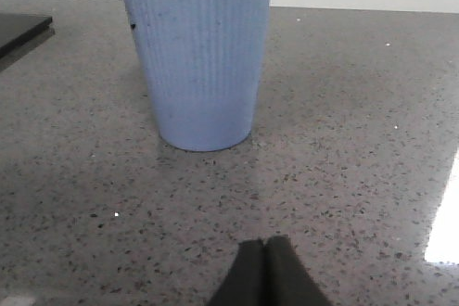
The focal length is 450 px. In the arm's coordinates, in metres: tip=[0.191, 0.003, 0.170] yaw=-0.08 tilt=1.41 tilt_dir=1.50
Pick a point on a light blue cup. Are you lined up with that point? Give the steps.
Light blue cup: pixel (194, 39)
Going straight down, the gripper lands: below the picture
Gap right in the picture ≈ -0.033 m
Gap up in the picture ≈ 0.123 m
Picture right, in the arm's axes = (cos(yaw), sin(yaw)) = (cos(-0.08), sin(-0.08)) = (0.997, -0.080)
Picture up, in the arm's axes = (-sin(yaw), cos(yaw)) = (0.080, 0.997)
Move = gap right · picture right + gap up · picture up = -0.033 · (0.997, -0.080) + 0.123 · (0.080, 0.997) = (-0.023, 0.125) m
Goal = tip + move = (0.191, 0.003) + (-0.023, 0.125) = (0.168, 0.128) m
Distance to move = √((-0.023)² + 0.125²) = 0.127 m
Lined up (within 0.02 m)? 0.127 ≥ 0.02, so no
